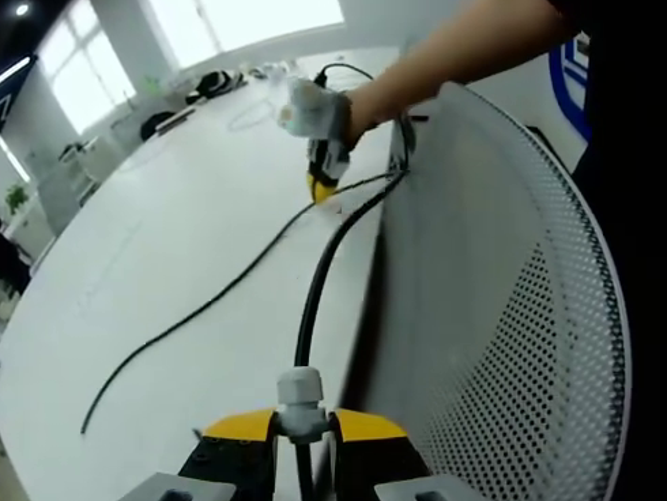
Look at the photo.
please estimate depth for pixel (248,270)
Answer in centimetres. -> approximately 41.3 centimetres
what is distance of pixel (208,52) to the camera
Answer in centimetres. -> approximately 196.0 centimetres
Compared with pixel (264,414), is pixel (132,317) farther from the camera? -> yes
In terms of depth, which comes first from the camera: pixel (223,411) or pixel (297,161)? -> pixel (223,411)
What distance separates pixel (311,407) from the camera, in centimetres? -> approximately 10.7 centimetres
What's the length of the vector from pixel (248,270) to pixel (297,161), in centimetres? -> approximately 29.5 centimetres
